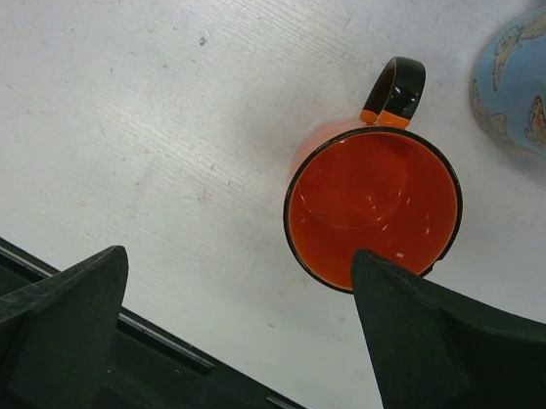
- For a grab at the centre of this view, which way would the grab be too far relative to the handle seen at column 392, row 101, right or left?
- Left.
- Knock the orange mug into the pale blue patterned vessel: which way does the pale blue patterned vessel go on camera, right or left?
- Right.
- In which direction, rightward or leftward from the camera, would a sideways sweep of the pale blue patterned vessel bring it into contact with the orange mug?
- Leftward.
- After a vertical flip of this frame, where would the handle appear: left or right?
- Right.
